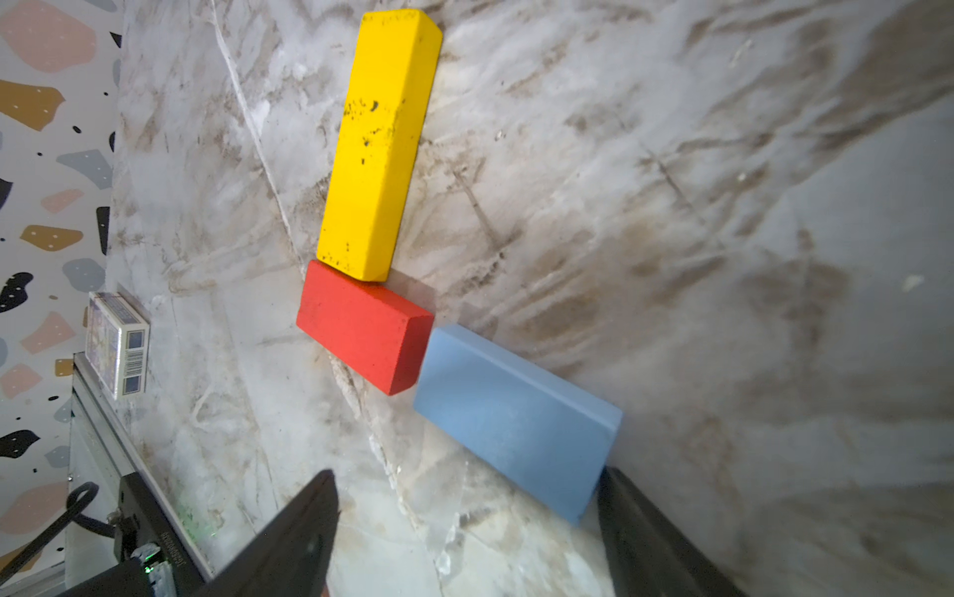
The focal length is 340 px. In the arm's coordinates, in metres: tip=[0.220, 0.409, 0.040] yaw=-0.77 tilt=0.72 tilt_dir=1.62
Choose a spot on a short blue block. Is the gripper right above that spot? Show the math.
Short blue block: at (515, 419)
Where the gripper would land: (506, 458)
Error right in the image: about 0.011 m
Error up in the image: about 0.019 m
Image right, in the arm's axes = (cos(yaw), sin(yaw)) = (cos(-0.77), sin(-0.77)) = (0.718, -0.696)
Image up, in the arm's axes = (-sin(yaw), cos(yaw)) = (0.696, 0.718)
Move = error right * image right + error up * image up = 0.011 * (0.718, -0.696) + 0.019 * (0.696, 0.718) = (0.021, 0.006) m
New position = tip + move = (0.220, 0.409) + (0.021, 0.006) = (0.241, 0.415) m
Length of the move = sqrt(0.021^2 + 0.006^2) = 0.022 m
Lined up (within 0.02 m)? 0.022 >= 0.02, so no
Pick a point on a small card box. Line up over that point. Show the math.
Small card box: at (118, 351)
Where the gripper would land: (506, 458)
Error right in the image: about -0.327 m
Error up in the image: about 0.009 m
Image right, in the arm's axes = (cos(yaw), sin(yaw)) = (cos(-0.77), sin(-0.77)) = (0.718, -0.696)
Image up, in the arm's axes = (-sin(yaw), cos(yaw)) = (0.696, 0.718)
Move = error right * image right + error up * image up = -0.327 * (0.718, -0.696) + 0.009 * (0.696, 0.718) = (-0.229, 0.234) m
New position = tip + move = (0.220, 0.409) + (-0.229, 0.234) = (-0.009, 0.643) m
Length of the move = sqrt((-0.229)^2 + 0.234^2) = 0.327 m
Already lined up (within 0.02 m)? 0.327 >= 0.02, so no
